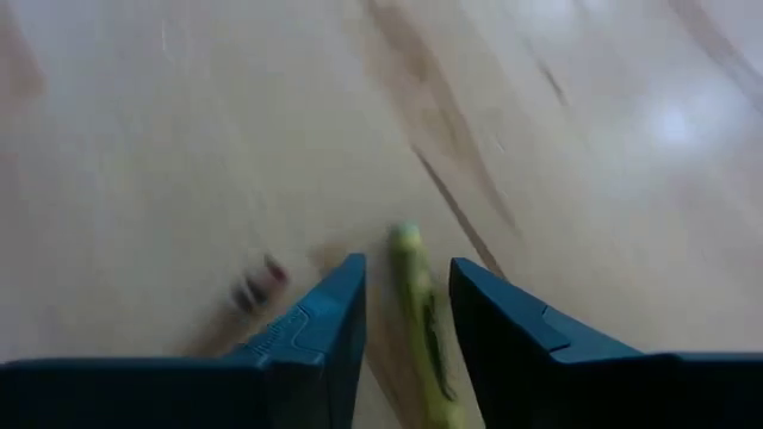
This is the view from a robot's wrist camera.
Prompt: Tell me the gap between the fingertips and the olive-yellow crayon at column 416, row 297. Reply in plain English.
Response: The gap from the gripper tips to the olive-yellow crayon at column 416, row 297 is around 0.014 m.

